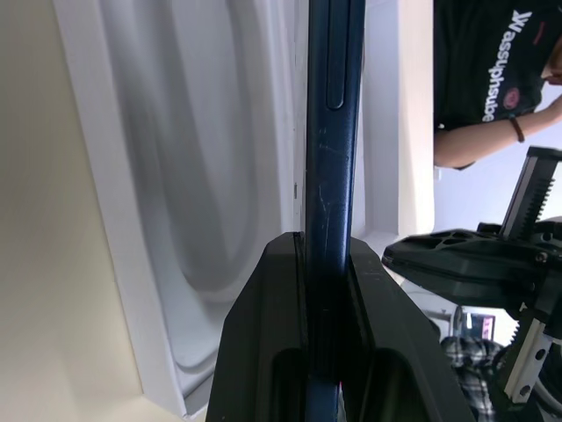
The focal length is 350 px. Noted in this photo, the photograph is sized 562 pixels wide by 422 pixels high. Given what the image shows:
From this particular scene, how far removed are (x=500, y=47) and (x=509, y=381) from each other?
2.900 feet

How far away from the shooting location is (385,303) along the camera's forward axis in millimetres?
65

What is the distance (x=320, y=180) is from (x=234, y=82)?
82 millimetres

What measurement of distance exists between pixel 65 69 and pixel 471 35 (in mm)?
934

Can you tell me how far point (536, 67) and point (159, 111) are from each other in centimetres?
102.2

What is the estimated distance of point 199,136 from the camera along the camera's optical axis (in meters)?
0.124

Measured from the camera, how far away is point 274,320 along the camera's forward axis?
0.062 meters

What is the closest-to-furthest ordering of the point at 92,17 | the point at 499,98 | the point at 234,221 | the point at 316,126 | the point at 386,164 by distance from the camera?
the point at 316,126 → the point at 92,17 → the point at 234,221 → the point at 386,164 → the point at 499,98

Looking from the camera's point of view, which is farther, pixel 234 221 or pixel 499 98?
pixel 499 98

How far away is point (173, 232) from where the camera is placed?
0.120 m

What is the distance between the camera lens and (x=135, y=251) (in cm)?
10.8

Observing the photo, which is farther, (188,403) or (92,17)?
(188,403)

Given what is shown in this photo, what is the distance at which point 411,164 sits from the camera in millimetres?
365

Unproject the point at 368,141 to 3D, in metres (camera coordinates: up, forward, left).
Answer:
(0.053, 0.258, -0.065)

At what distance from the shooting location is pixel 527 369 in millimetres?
160

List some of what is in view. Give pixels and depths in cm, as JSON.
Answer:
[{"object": "black shirt", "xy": [491, 79], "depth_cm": 83.3}]

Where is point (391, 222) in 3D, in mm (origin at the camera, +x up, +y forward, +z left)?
(-8, 284, -90)

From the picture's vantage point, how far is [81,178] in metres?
0.094
